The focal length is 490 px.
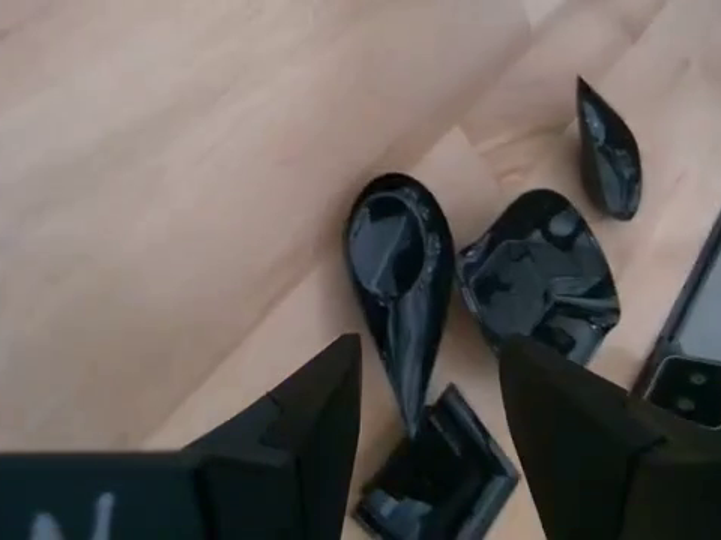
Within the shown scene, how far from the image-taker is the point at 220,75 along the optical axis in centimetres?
16.7

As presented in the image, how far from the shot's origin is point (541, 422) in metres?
0.082

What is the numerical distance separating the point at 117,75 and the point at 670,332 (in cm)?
33.3

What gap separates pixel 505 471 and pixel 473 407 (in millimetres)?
30

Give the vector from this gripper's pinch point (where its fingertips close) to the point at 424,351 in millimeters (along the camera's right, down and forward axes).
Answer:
(7, 10, 71)

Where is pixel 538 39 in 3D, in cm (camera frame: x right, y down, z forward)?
(9.3, -12.0, 24.7)

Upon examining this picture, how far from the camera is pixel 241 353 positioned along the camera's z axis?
16.8 centimetres

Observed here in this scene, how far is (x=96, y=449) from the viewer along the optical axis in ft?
0.481

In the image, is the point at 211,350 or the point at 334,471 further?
the point at 211,350

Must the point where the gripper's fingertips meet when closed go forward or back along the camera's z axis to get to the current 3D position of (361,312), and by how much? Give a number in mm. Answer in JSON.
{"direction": "forward", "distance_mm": 83}

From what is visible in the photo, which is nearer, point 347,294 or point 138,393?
point 138,393

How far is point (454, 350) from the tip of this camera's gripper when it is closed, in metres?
0.111

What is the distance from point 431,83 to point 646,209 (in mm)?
178

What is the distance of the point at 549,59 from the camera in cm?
25.1

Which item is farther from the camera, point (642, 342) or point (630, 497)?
point (642, 342)

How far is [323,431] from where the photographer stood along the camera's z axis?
0.227ft

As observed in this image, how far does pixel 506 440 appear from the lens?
0.230 m

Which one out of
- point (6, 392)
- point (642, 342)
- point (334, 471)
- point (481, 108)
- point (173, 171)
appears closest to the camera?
point (334, 471)

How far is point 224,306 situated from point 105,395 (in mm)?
43

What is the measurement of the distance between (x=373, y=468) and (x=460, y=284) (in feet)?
0.267

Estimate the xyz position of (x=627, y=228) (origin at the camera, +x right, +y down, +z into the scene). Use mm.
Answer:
(162, -25, 285)

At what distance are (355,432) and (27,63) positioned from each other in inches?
5.35

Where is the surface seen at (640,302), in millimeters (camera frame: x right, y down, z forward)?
(175, 20, 291)

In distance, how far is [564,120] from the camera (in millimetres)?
257

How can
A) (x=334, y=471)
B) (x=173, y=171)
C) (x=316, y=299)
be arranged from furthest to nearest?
(x=316, y=299) → (x=173, y=171) → (x=334, y=471)

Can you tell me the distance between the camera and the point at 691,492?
0.154 ft

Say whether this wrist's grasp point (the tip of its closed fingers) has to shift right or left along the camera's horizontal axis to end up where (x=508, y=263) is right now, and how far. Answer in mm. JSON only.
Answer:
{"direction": "right", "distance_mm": 45}
